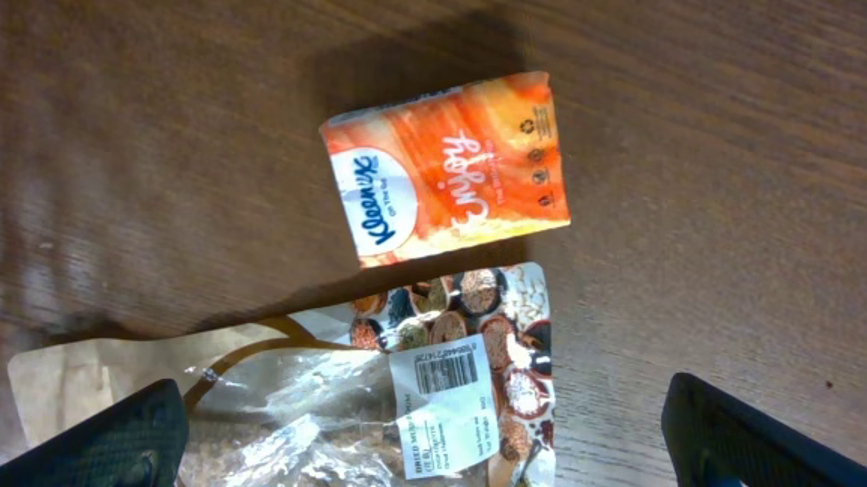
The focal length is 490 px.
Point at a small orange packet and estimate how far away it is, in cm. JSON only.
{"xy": [445, 157], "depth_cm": 15.8}
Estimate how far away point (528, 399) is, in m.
0.193
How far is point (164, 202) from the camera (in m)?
0.195
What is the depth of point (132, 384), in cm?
21.6
